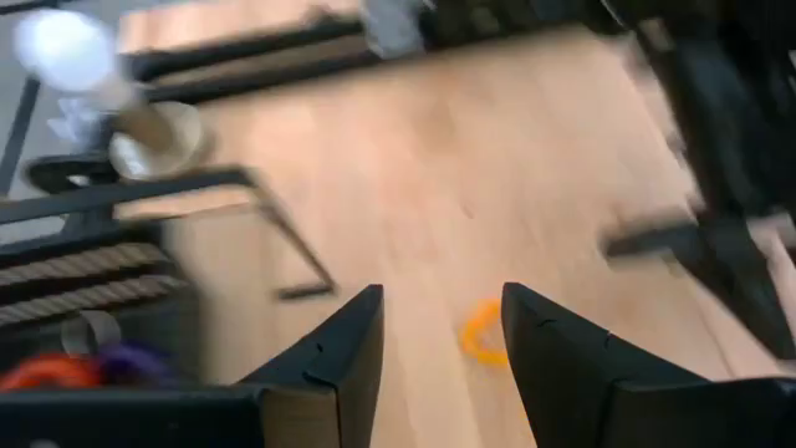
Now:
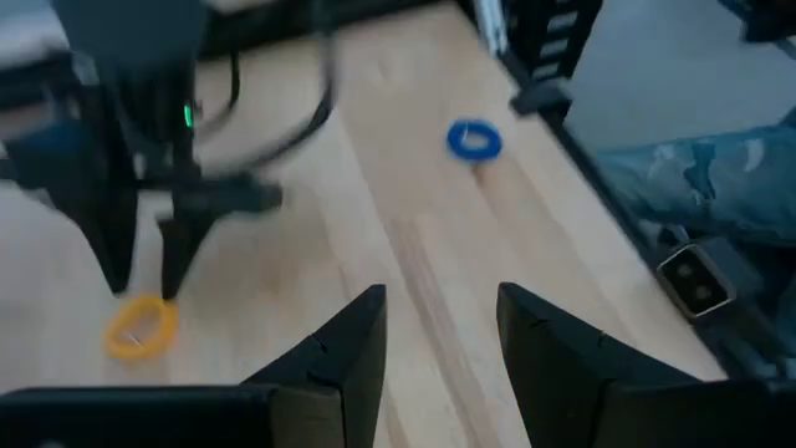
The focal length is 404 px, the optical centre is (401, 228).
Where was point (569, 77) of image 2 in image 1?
out of view
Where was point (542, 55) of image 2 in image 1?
out of view
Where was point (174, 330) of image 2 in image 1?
hidden
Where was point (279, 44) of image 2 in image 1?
[566, 35]
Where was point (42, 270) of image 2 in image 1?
[377, 257]
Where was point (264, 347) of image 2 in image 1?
hidden
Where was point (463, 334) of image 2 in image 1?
out of view
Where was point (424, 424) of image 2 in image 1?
out of view
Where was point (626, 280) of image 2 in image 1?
out of view
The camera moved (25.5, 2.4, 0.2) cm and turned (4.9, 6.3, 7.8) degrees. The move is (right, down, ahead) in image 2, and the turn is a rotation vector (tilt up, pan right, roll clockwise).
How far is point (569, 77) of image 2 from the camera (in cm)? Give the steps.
Same point in image 1: out of view, so can't triangulate
Depth ≈ 69.0 cm
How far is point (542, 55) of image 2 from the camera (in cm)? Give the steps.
Same point in image 1: out of view, so can't triangulate
Depth ≈ 62.7 cm
